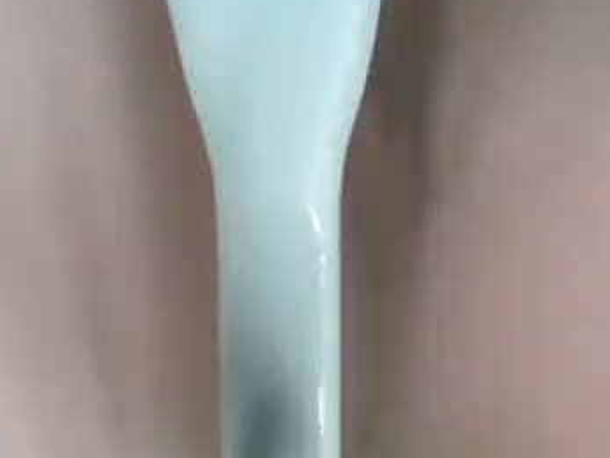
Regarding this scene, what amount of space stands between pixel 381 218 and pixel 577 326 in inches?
2.20

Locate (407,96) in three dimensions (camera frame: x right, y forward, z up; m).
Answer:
(0.022, 0.152, 0.028)

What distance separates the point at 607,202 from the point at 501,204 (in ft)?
0.077

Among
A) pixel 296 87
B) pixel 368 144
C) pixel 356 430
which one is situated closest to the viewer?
pixel 296 87

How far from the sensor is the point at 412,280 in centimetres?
16.7

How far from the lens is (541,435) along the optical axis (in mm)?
179

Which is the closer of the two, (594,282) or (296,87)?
(296,87)

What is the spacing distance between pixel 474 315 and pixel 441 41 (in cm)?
6.6

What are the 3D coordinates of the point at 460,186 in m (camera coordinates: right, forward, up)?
(0.035, 0.157, 0.009)

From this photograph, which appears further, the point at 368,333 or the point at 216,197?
the point at 368,333

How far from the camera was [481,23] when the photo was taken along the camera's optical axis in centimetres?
14.5

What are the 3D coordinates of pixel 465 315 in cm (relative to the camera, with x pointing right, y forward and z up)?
(4.0, 16.8, -2.2)

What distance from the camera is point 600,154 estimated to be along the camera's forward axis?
0.151 m

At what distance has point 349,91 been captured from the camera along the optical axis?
0.443 ft

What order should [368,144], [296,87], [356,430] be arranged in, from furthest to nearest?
[356,430] > [368,144] > [296,87]

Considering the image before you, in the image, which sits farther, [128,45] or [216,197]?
[128,45]

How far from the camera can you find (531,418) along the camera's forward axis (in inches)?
6.97

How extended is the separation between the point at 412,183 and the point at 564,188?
3.4 centimetres

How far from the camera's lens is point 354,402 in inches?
7.16

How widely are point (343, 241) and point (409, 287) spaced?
2.0 centimetres

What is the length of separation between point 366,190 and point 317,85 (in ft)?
0.114

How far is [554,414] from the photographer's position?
176mm

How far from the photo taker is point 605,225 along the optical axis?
0.511ft
